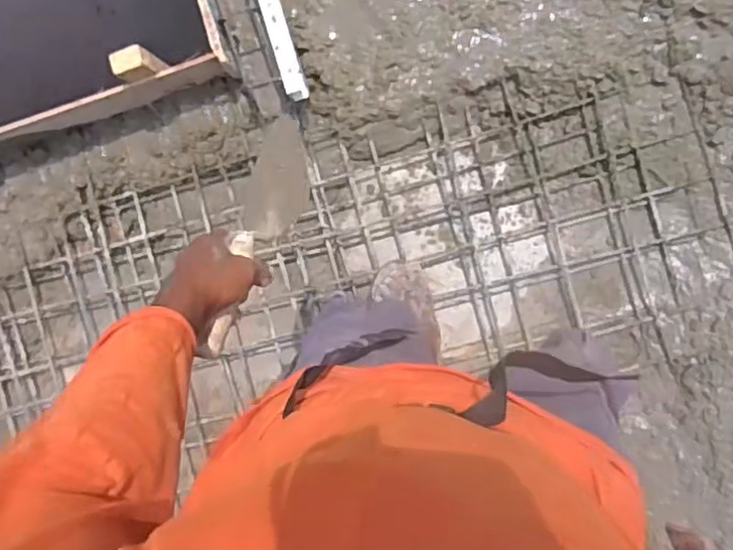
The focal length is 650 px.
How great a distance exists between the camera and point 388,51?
1.222 m

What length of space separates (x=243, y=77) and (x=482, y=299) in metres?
0.620

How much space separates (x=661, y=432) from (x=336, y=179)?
2.570 ft

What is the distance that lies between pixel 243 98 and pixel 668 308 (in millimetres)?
903

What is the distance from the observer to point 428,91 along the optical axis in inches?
48.69

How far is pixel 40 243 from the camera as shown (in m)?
1.323

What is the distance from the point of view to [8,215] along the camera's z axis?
1.306m

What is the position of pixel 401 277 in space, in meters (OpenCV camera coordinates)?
(0.066, 0.005, 1.242)

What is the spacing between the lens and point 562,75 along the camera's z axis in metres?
1.208

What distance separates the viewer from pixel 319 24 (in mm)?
1236

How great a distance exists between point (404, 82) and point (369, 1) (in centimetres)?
16.1

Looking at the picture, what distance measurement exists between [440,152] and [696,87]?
470mm

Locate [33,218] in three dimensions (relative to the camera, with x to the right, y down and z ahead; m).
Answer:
(-0.670, -0.115, 1.315)

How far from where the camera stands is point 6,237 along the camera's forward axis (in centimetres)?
131.4

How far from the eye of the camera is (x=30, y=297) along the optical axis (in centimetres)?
134.2

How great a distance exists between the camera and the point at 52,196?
51.95 inches

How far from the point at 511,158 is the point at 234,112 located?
1.789 ft

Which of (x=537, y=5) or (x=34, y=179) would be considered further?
(x=34, y=179)

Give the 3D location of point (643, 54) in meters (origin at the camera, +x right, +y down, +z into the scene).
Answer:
(0.505, -0.400, 1.193)

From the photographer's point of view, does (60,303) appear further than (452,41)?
Yes
